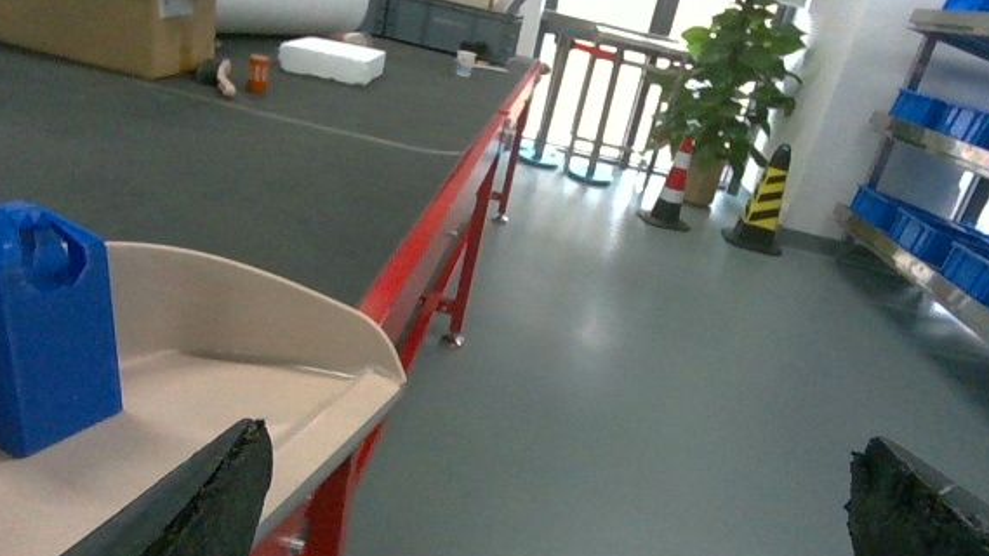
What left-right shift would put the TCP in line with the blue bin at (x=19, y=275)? Left 7.5 in.
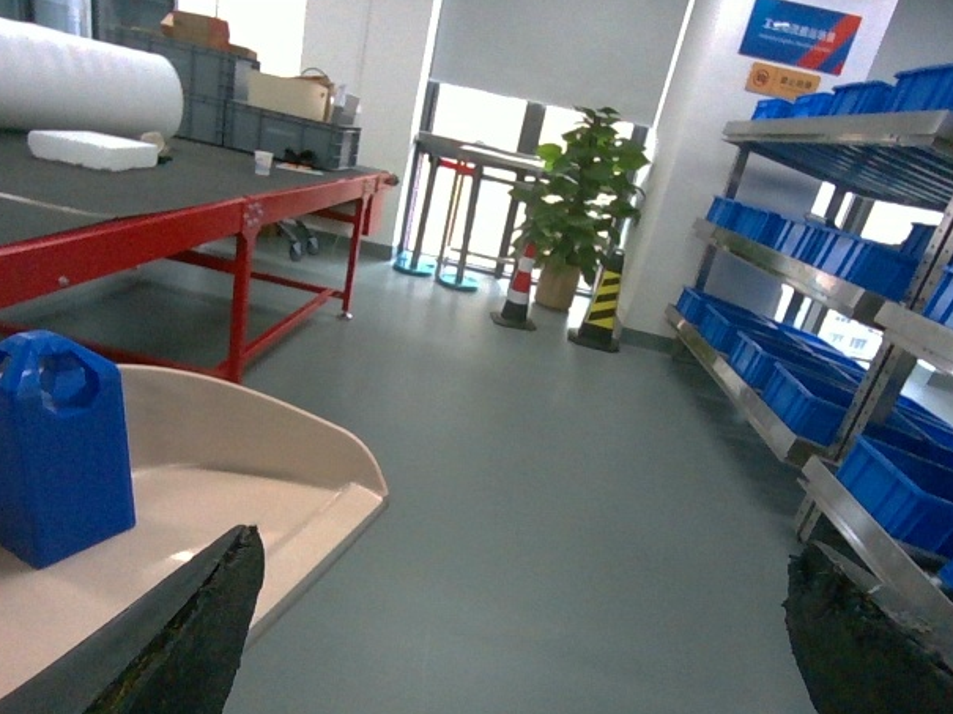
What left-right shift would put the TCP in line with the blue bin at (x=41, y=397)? Left 7.3 in.
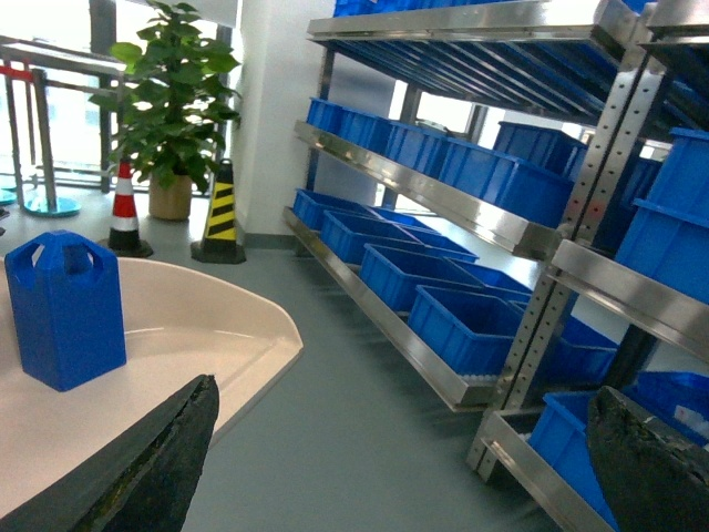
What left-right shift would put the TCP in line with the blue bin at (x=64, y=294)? Left 7.3 in.
